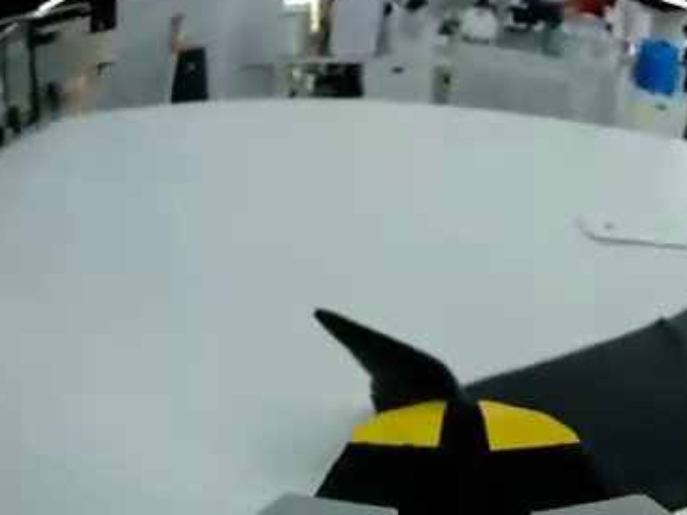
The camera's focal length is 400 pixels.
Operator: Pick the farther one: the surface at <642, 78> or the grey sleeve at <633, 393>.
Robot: surface at <642, 78>
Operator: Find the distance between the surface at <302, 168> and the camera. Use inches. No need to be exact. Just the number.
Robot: 21
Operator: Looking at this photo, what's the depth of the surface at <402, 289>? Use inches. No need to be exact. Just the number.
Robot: 12
